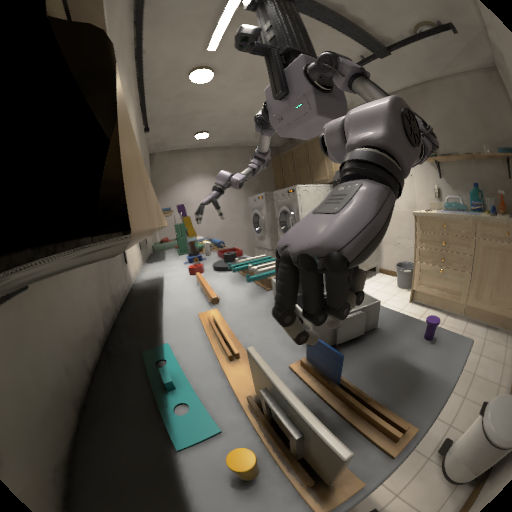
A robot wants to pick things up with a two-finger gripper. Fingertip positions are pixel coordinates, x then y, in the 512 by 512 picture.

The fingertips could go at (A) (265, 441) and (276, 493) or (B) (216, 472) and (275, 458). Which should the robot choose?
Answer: B

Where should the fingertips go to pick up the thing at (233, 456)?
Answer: [[222, 479], [270, 458]]

